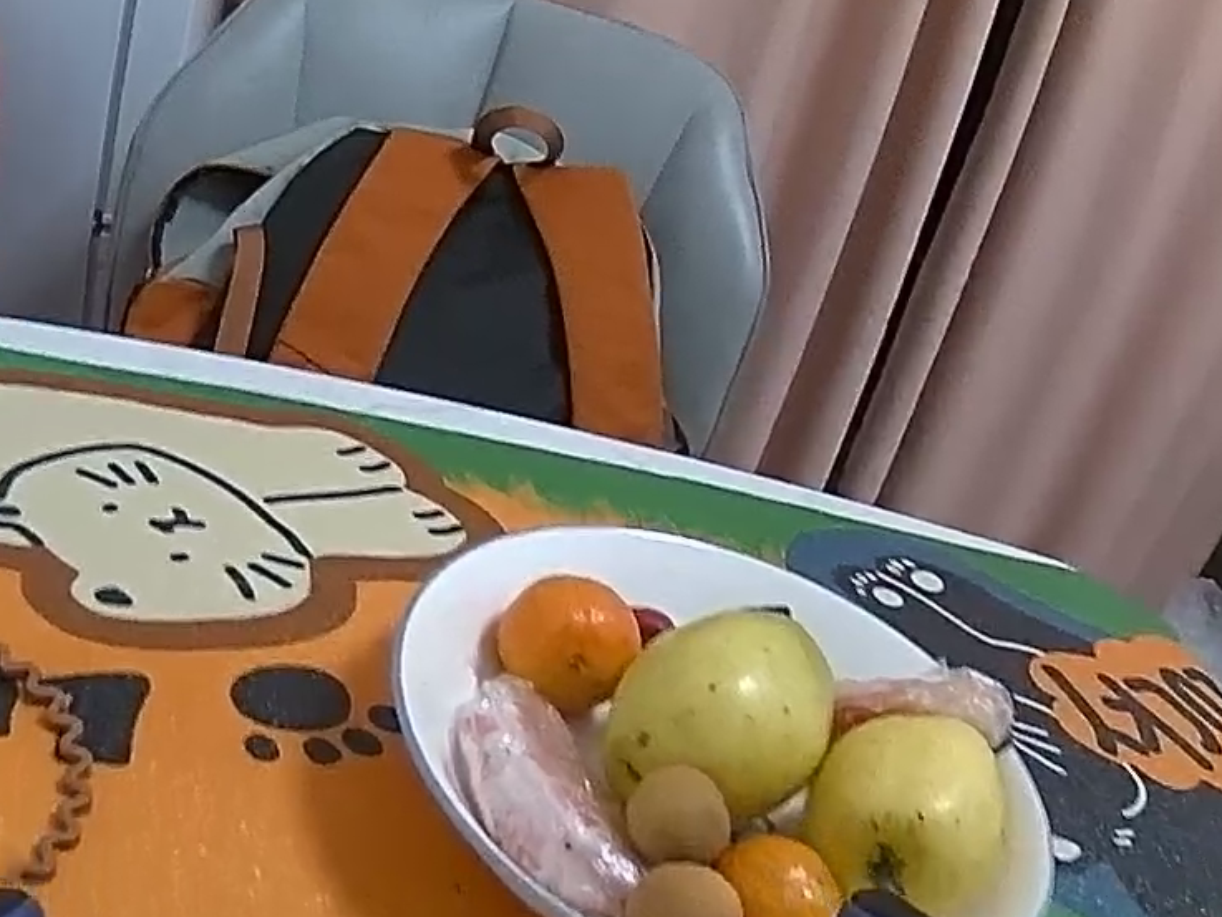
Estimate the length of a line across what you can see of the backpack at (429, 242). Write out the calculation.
Physical span ≈ 33.6 cm
Opposite edges: (177, 189), (655, 291)
Span in pixels = √((655 - 177)² + (291 - 189)²) = 489 px
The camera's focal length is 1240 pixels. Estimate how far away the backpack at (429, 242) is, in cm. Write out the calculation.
Depth = focal length × physical span / span in pixels = 1240 × 33.6 / 489 = 85.2 cm
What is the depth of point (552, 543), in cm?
40.7
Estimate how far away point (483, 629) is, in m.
0.38
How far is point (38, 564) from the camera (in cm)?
39.7
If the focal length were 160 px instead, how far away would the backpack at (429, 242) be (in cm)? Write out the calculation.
Depth = focal length × physical span / span in pixels = 160 × 33.6 / 489 = 11.0 cm
